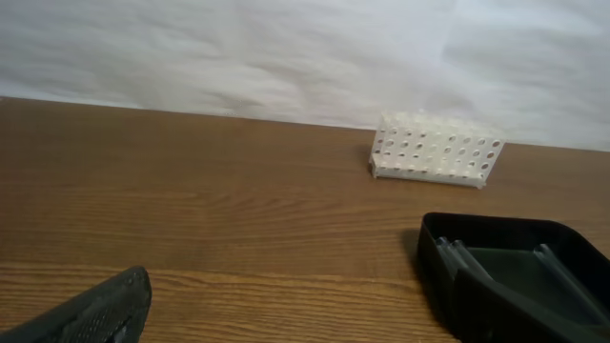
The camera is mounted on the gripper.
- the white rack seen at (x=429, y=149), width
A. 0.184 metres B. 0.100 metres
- B.
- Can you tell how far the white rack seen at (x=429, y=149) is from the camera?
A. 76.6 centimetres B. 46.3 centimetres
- B.
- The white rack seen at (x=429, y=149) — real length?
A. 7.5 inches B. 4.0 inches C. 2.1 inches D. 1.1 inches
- A.
